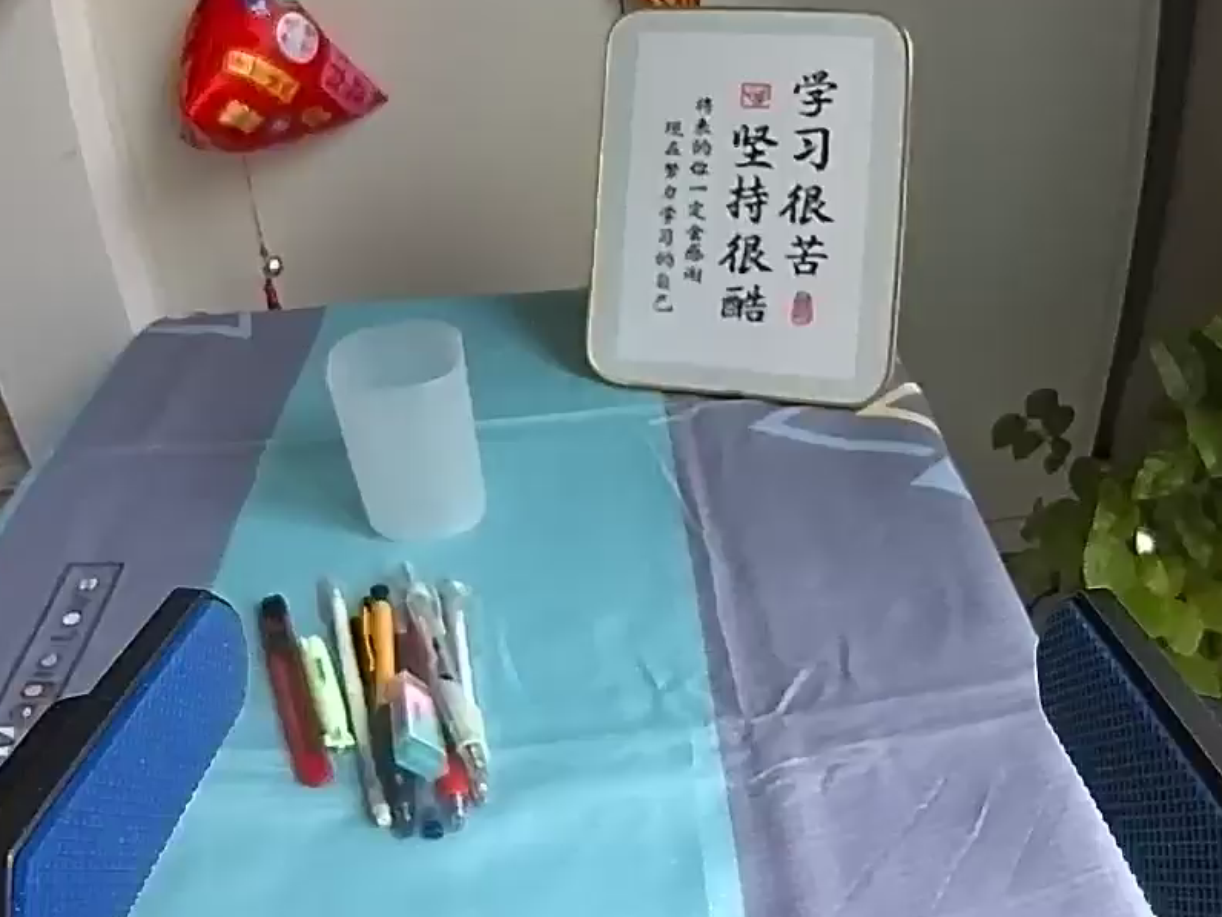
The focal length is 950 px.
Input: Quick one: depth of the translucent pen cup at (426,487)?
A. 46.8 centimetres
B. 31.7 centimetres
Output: A
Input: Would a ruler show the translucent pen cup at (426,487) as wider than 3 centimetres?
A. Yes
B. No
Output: A
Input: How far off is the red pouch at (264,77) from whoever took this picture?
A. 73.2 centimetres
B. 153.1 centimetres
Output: A
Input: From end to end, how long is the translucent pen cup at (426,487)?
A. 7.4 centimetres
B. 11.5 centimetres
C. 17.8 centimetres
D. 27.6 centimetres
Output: B
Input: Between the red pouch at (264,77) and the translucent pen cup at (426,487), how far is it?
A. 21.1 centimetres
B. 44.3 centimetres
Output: B
